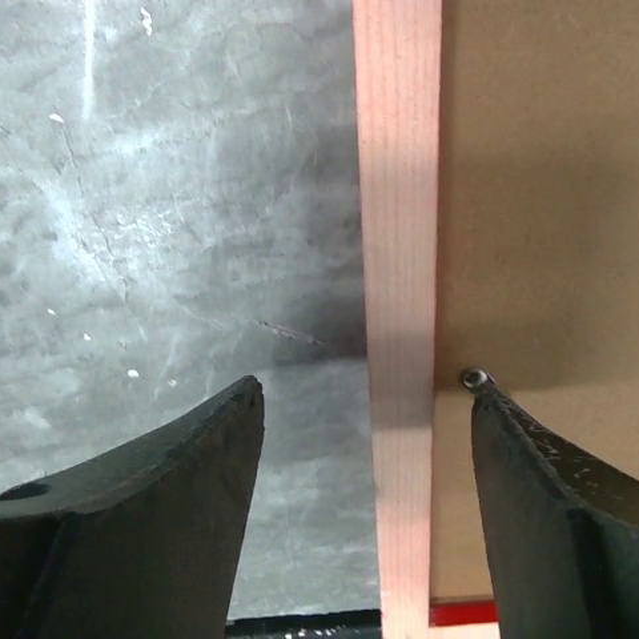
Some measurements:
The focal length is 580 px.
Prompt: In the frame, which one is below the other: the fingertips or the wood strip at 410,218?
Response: In the frame, the fingertips are below the wood strip at 410,218.

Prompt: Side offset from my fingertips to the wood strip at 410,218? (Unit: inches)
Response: Best guess: 0.4in right.

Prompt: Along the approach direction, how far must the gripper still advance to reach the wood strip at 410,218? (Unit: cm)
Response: Close to 2.5cm.

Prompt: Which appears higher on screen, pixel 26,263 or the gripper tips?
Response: Pixel 26,263 is higher in the camera image.

